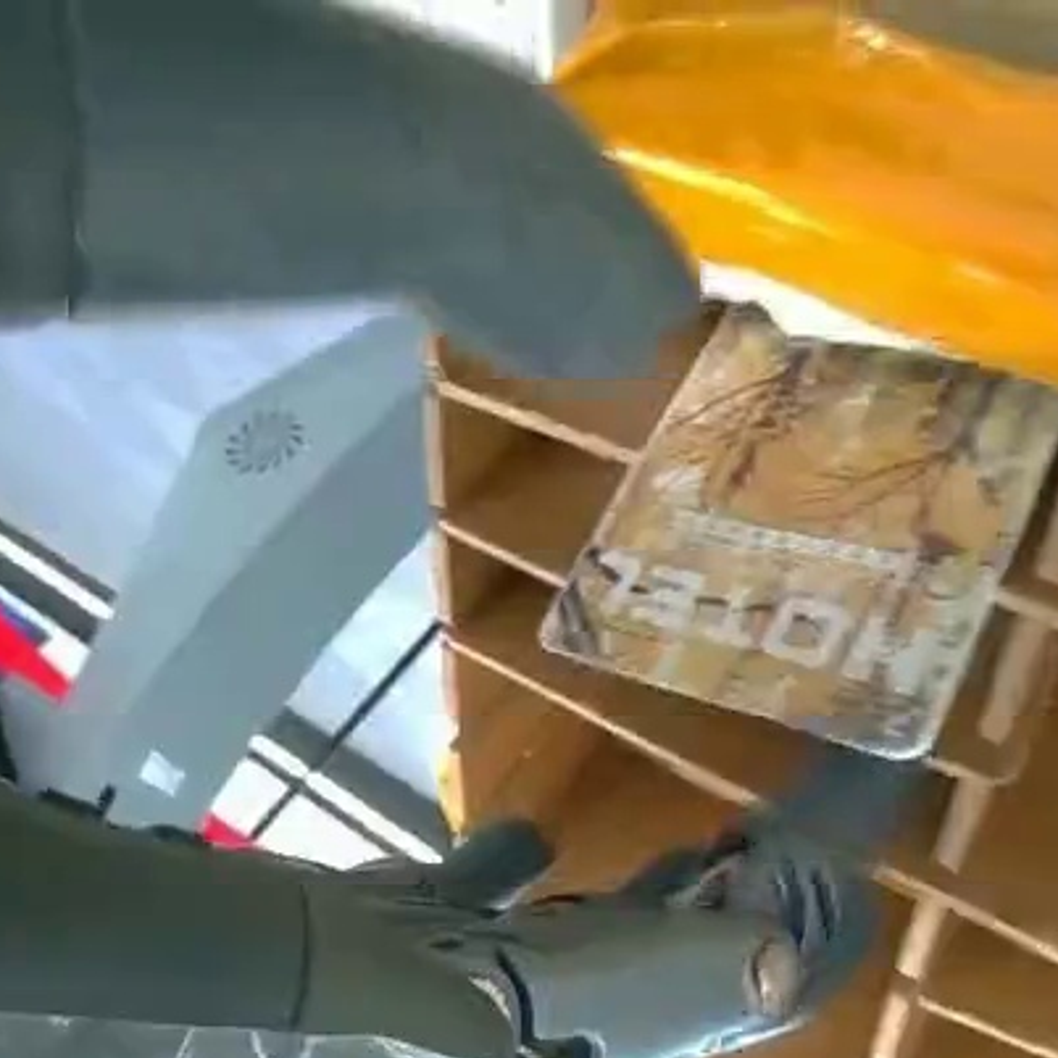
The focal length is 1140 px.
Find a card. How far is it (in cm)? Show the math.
Position in the image: (811, 527)
Edges: (640, 455), (992, 596)
Apparent size = √((992 − 640)² + (596 − 455)²) = 379 px
Real size ≈ 5.1 cm
Depth = focal length × real size ÷ apparent size = 1140 × 5.1 ÷ 379 = 15.3 cm
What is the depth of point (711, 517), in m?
0.153
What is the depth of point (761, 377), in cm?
16.5
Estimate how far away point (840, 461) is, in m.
0.155
